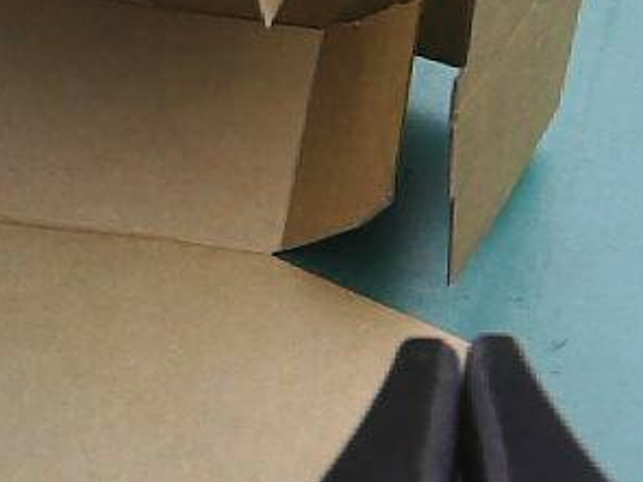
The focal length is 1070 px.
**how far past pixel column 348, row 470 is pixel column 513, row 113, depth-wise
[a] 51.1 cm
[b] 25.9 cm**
b

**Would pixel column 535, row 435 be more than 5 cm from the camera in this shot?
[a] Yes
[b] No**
a

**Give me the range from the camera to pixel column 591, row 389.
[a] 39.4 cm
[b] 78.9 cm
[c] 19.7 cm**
a

